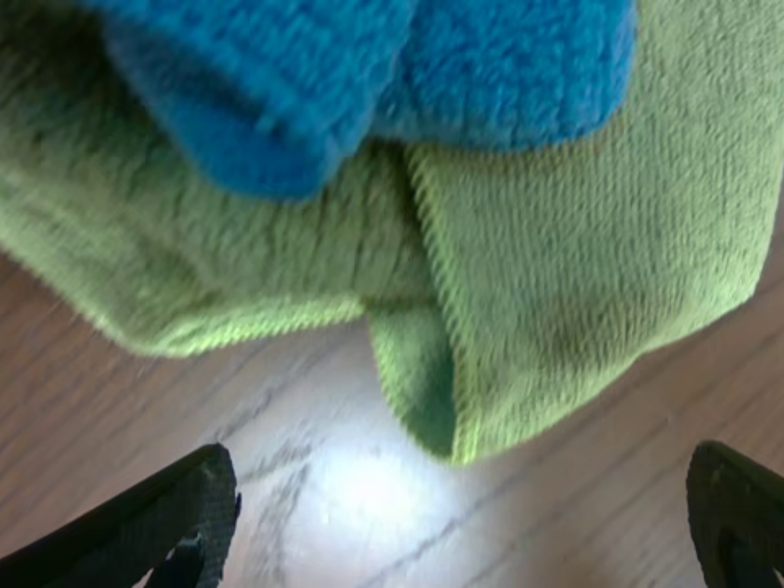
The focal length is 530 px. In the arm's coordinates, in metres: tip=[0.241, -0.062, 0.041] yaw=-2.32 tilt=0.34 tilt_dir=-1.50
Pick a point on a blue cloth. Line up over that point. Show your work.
Blue cloth: at (268, 79)
Where the gripper would land: (435, 444)
Offset right in the picture ≈ -0.027 m
Offset up in the picture ≈ 0.064 m
Picture right, in the arm's axes = (cos(yaw), sin(yaw)) = (cos(-2.32), sin(-2.32)) = (-0.681, -0.732)
Picture up, in the arm's axes = (-sin(yaw), cos(yaw)) = (0.732, -0.681)
Move = offset right * picture right + offset up * picture up = -0.027 * (-0.681, -0.732) + 0.064 * (0.732, -0.681) = (0.065, -0.024) m
New position = tip + move = (0.241, -0.062) + (0.065, -0.024) = (0.306, -0.086) m
Length of the move = sqrt(0.065^2 + (-0.024)^2) = 0.069 m
Lined up before the move (within 0.02 m)? 0.069 >= 0.02, so no
